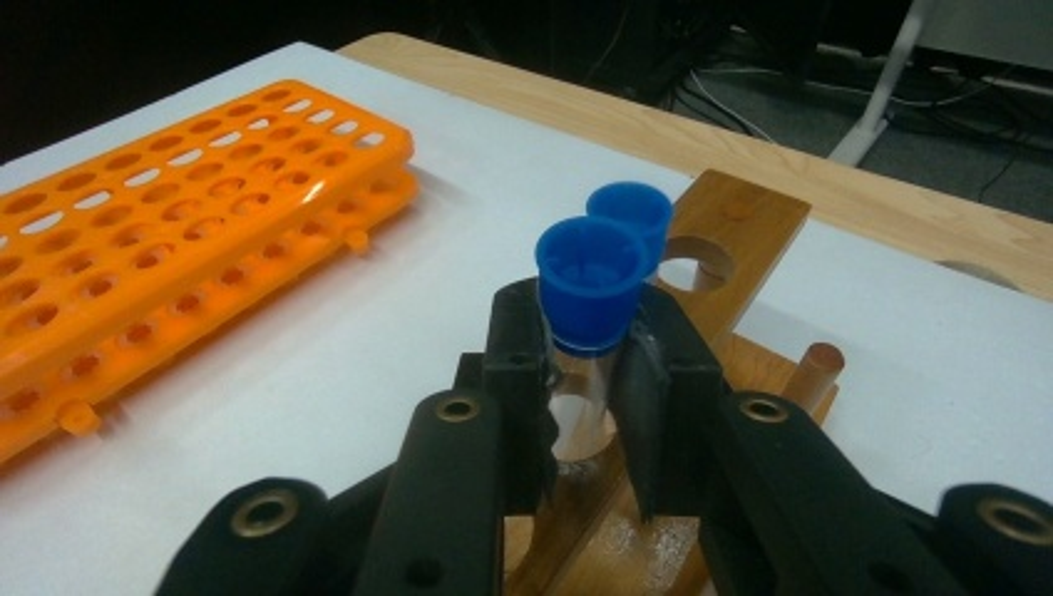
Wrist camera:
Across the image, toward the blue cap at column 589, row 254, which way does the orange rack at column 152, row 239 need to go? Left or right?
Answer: Right.
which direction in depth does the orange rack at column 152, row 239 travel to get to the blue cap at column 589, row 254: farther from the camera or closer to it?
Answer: Closer.
